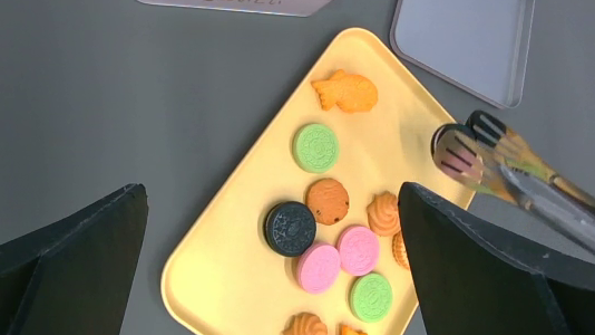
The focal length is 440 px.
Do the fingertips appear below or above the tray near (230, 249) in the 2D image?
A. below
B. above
B

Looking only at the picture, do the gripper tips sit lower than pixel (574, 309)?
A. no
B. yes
A

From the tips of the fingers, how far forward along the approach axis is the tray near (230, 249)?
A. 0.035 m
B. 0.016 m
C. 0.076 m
C

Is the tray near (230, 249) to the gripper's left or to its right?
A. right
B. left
B

